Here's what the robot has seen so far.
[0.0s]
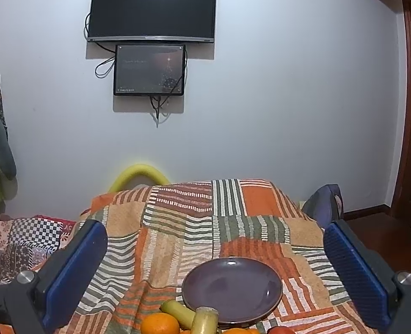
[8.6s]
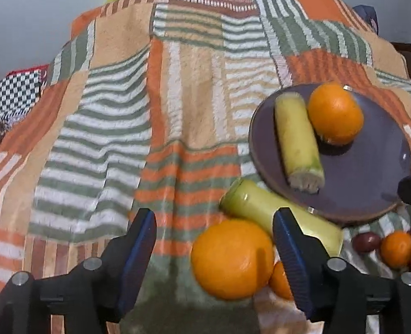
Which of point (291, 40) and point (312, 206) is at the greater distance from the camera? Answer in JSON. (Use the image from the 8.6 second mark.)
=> {"value": "point (291, 40)"}
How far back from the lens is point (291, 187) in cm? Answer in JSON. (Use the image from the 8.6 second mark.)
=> {"value_cm": 23.6}
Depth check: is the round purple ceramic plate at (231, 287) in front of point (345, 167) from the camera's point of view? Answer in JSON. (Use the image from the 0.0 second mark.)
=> {"value": true}
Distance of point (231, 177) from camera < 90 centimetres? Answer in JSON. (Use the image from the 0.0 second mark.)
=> {"value": false}
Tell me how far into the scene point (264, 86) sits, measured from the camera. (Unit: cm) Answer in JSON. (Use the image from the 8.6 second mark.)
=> {"value_cm": 33.1}
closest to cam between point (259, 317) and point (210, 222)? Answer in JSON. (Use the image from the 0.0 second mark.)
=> {"value": "point (259, 317)"}
